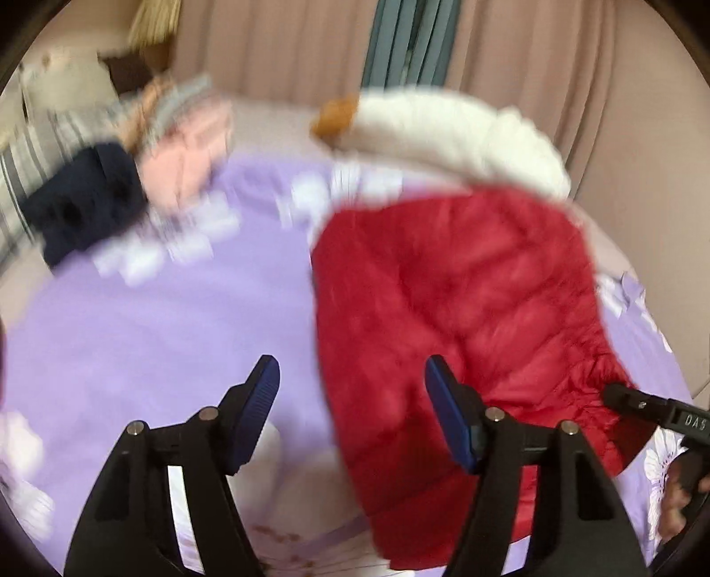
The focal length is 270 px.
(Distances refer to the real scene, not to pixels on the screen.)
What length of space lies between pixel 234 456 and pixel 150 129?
51.5 cm

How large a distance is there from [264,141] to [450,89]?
2.793 feet

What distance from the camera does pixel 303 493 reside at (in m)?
0.139

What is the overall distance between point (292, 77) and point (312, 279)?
110.3 cm

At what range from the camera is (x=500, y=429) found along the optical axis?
63 millimetres

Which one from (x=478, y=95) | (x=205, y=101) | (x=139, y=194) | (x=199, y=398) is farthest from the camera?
(x=478, y=95)

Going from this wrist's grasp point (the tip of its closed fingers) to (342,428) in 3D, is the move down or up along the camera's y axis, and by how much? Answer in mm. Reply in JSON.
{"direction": "down", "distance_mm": 52}

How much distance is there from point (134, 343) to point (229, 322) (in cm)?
10.1

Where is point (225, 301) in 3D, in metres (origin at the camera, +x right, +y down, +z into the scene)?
(-0.129, 0.010, 0.249)

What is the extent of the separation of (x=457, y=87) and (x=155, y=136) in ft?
3.619

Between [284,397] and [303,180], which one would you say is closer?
[284,397]

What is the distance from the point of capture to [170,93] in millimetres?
336

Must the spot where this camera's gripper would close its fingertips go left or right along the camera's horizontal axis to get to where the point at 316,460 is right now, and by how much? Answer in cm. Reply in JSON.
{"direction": "left", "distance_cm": 2.7}

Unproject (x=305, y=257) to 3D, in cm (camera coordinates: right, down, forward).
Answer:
(-6.0, -4.0, 32.2)

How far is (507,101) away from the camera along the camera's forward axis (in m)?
0.857

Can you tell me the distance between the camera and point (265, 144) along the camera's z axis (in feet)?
1.618

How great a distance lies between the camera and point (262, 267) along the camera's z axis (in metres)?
0.295

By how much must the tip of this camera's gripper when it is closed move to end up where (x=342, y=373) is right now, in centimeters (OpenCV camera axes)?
(-0.9, 2.0, 4.5)

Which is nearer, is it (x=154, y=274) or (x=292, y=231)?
(x=154, y=274)

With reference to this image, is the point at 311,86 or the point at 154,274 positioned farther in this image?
the point at 311,86

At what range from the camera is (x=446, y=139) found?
43.7 centimetres

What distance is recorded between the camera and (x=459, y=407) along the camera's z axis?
7.7cm

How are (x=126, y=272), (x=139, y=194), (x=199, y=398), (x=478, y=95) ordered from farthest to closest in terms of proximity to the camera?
(x=478, y=95)
(x=139, y=194)
(x=126, y=272)
(x=199, y=398)

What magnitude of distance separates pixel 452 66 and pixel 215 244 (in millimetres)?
1148

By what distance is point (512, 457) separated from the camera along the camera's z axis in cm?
5.2

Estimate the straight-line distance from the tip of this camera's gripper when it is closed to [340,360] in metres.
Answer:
0.054

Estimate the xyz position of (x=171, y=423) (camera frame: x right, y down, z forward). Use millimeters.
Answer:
(-135, 97, 149)
